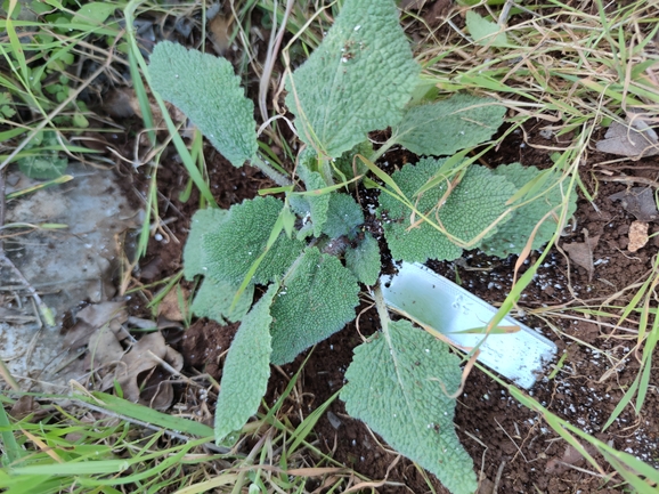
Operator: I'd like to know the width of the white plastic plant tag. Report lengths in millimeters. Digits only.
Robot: 29
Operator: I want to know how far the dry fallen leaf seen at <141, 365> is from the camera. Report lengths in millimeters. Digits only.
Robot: 476
